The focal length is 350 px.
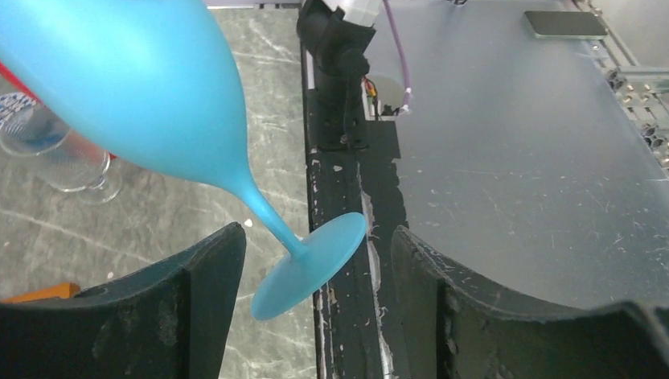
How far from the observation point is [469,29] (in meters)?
0.622

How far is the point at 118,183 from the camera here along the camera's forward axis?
0.433 m

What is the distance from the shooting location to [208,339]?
4.18 inches

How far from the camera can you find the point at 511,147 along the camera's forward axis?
0.493m

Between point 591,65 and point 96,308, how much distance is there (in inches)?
29.91

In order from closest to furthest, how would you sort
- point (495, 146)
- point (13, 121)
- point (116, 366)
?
point (116, 366) < point (13, 121) < point (495, 146)

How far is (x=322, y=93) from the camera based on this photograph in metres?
0.488

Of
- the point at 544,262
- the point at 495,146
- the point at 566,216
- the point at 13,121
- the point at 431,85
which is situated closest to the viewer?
the point at 13,121

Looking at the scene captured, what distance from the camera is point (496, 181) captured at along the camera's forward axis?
0.463m

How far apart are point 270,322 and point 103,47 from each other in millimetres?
310

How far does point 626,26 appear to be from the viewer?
3.485 ft

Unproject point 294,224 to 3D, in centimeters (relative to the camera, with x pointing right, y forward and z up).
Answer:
(-4.8, 41.8, -4.2)

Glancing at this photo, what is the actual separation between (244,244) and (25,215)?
412mm

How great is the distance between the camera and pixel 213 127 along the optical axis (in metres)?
0.140

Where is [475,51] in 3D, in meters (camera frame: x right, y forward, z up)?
(0.241, 0.593, 0.237)

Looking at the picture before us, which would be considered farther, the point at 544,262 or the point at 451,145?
the point at 451,145

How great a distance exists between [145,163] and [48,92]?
0.040m

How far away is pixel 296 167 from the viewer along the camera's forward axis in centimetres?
45.8

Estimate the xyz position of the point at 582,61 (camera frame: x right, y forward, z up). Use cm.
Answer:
(43.0, 59.9, 22.2)

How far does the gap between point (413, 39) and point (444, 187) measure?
11.57 inches

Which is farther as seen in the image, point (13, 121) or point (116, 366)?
point (13, 121)

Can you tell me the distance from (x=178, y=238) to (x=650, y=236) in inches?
22.97
